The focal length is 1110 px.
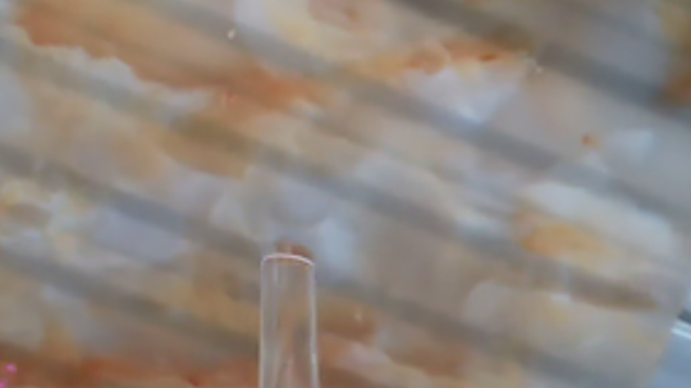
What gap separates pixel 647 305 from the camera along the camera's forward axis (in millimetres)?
469

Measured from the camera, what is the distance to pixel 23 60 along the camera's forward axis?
16.76 inches

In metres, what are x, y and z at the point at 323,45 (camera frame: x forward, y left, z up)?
(0.431, 0.009, 0.058)

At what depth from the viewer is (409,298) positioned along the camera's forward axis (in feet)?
1.515

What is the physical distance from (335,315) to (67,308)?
4.37 inches

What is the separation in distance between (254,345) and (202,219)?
0.059 metres

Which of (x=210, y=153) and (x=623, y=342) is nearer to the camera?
(x=210, y=153)

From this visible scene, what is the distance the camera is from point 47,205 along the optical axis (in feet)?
1.450

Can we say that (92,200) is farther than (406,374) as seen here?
No

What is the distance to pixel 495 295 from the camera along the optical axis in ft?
1.523

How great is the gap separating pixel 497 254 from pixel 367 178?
6.3 centimetres

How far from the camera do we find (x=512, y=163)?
449 mm

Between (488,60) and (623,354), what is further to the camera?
(623,354)

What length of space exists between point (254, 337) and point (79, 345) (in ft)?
0.239

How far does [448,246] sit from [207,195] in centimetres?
10.1

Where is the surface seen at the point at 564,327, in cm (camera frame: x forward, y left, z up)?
(47.0, -9.2, -5.7)

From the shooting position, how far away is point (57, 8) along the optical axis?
0.421 m

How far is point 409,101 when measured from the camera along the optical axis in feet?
1.442

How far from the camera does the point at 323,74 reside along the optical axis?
1.425 ft

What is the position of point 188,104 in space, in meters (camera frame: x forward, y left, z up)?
(0.435, 0.062, 0.035)

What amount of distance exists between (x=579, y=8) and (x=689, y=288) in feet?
0.420
